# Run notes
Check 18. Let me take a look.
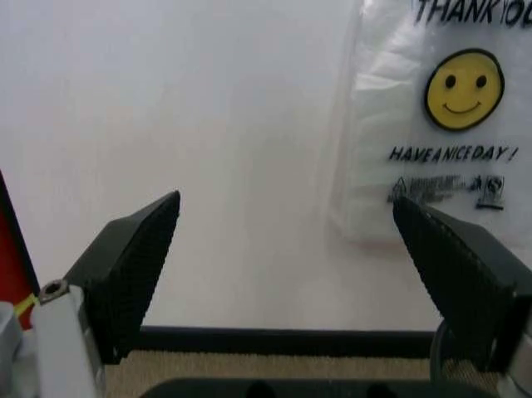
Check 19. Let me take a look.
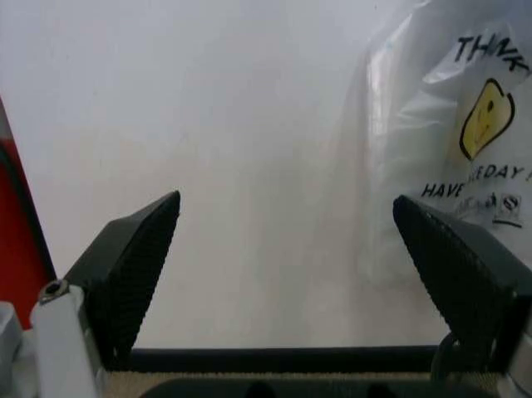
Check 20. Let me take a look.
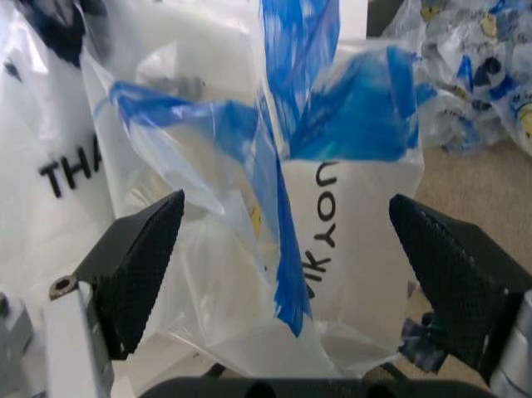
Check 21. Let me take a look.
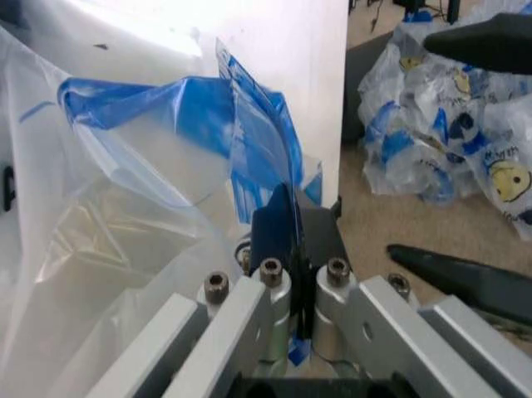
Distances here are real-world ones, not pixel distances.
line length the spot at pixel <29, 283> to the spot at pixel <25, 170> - 7.9 cm
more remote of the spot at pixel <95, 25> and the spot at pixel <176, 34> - The spot at pixel <176, 34>
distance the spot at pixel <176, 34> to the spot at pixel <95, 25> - 8.2 cm
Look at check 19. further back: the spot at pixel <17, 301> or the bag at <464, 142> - The spot at pixel <17, 301>
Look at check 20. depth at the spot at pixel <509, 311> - 7.0 cm
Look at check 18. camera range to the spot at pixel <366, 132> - 41.6 cm
